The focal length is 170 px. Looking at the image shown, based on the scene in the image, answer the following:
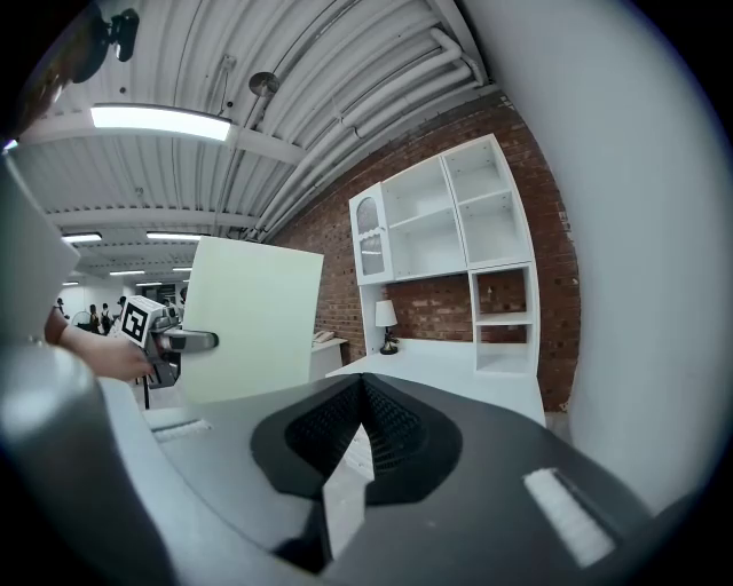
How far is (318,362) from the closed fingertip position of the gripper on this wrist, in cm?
161.4

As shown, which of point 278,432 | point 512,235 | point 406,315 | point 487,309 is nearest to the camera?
point 278,432

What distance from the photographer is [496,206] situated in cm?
72.9

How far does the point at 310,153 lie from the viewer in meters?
1.306

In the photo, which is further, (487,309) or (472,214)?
(487,309)

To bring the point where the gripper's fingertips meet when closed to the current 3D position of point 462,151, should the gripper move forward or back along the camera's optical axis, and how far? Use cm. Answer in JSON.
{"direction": "forward", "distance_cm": 58.0}

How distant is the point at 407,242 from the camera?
3.796 feet

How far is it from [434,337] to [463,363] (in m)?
0.322

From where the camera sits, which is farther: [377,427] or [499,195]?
[499,195]

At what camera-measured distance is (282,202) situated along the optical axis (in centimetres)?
216.6

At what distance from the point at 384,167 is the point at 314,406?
172.2 centimetres

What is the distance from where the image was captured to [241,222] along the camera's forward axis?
8.675 ft

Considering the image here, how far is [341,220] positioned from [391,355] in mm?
1388

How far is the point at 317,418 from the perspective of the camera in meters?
0.065

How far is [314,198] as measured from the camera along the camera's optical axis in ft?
6.769

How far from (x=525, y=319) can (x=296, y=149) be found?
240.3cm

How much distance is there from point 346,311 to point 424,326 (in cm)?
83.2

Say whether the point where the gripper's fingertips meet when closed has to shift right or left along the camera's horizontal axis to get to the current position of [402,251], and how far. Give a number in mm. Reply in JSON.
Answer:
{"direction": "right", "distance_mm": 246}

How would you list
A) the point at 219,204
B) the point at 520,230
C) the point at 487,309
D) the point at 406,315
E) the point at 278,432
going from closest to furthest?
the point at 278,432, the point at 520,230, the point at 487,309, the point at 406,315, the point at 219,204

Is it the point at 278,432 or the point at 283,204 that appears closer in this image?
the point at 278,432

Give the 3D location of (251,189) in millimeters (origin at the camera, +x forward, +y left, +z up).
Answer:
(2064, 1683, 1499)

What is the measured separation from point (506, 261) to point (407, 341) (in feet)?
2.748

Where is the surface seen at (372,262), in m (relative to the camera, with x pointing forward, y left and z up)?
(1.098, -0.045, 0.182)

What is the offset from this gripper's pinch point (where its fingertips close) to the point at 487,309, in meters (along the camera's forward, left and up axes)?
(0.825, -0.751, -0.061)

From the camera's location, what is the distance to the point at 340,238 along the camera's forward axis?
1.753 metres

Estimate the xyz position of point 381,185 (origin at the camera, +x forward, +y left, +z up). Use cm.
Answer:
(101.7, -10.4, 68.0)

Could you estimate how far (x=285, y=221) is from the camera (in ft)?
8.656
